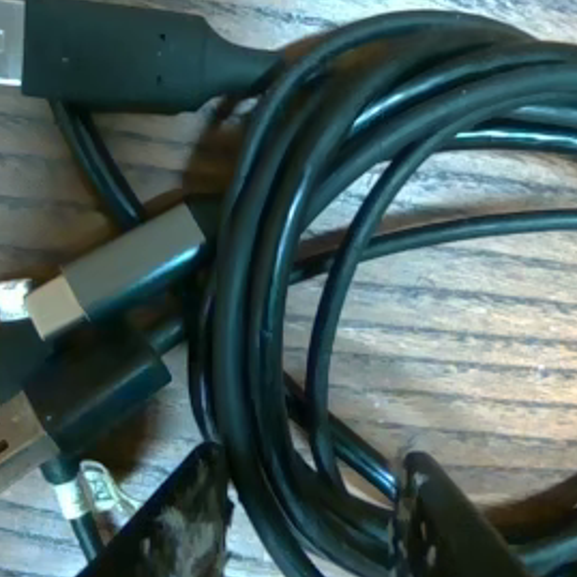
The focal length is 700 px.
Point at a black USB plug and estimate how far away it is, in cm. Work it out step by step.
Position in the image: (97, 54)
Edge pixels: (93, 105), (107, 3)
Span in the image = sqrt((107 - 93)^2 + (105 - 3)^2) = 103 px
True span ≈ 1.5 cm
Distance = focal length * true span / span in the image = 700 * 1.5 / 103 = 10.2 cm
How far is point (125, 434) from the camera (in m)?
0.120
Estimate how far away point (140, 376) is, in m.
0.100
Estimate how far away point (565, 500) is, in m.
0.140
